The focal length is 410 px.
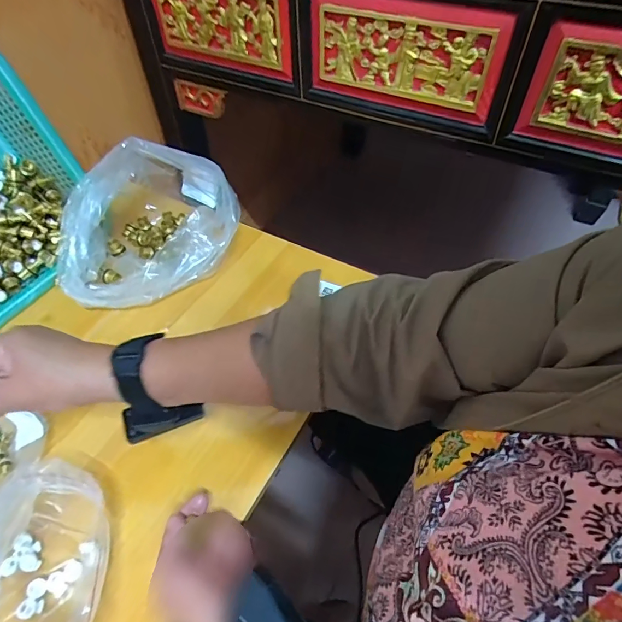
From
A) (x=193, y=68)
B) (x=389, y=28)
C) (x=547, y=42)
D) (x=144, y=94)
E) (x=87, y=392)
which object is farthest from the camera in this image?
(x=144, y=94)

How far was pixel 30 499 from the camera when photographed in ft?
1.200

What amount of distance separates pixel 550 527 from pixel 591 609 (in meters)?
0.030

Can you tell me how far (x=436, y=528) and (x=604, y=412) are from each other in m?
0.109

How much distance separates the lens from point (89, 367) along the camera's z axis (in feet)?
1.060

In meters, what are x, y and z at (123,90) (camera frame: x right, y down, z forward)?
(-0.337, -0.397, 0.745)

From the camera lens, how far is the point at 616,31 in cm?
40.3

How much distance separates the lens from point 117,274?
1.884 ft

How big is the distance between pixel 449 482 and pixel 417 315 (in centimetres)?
10.4

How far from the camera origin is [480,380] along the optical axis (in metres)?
0.263

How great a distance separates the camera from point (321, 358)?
328 mm

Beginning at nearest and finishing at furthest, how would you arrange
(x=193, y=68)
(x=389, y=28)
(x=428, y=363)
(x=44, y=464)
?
(x=428, y=363), (x=44, y=464), (x=389, y=28), (x=193, y=68)

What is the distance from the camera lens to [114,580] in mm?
364

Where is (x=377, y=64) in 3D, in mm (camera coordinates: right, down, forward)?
(87, -321, 541)

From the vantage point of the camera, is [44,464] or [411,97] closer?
[44,464]

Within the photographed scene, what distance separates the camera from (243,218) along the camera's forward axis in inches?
52.82

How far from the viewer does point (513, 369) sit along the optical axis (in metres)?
0.250

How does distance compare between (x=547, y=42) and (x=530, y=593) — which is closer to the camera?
(x=530, y=593)

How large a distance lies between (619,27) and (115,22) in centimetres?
70.8

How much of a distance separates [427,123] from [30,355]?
529mm

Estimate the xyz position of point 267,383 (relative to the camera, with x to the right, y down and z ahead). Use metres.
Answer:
(-0.035, 0.059, 0.334)

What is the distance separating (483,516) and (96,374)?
0.284 metres
